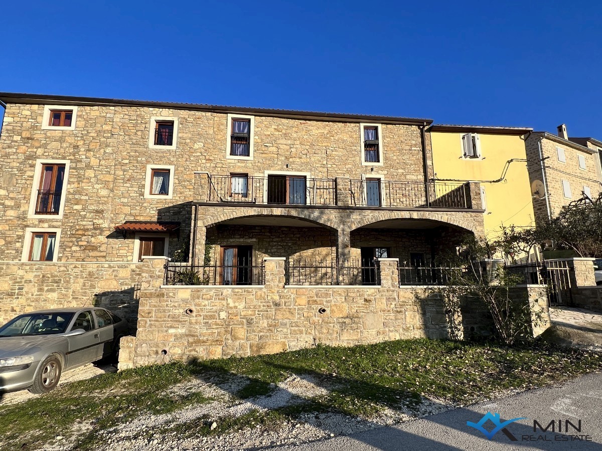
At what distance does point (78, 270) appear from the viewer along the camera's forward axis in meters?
11.7

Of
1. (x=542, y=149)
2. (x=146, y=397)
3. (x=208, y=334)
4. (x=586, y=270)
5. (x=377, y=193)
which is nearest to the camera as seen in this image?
(x=146, y=397)

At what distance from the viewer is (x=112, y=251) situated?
12.3 meters

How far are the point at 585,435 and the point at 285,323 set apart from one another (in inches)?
219

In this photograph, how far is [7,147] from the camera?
12766mm

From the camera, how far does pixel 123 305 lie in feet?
37.9

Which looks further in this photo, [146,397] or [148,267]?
[148,267]

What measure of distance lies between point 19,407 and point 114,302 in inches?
257

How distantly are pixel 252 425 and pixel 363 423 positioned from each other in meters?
1.47

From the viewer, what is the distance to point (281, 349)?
306 inches

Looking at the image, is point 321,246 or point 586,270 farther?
point 321,246

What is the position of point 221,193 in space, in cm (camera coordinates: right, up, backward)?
(-320, 130, -1298)

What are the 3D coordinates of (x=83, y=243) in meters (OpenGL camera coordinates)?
(-8.27, -0.68, -12.27)

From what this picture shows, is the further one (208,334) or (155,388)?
(208,334)

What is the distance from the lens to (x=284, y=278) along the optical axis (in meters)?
8.09

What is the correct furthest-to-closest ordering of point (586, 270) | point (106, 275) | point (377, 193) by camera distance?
point (377, 193), point (106, 275), point (586, 270)

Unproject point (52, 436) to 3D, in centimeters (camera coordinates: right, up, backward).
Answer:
(-332, -282, -431)

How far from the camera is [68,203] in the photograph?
12609mm

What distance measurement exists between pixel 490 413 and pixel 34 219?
15310mm

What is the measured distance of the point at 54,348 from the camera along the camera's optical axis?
20.1 feet

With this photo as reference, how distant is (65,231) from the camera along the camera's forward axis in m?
12.3

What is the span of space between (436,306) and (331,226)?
14.0 feet

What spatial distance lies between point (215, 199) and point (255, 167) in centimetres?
228
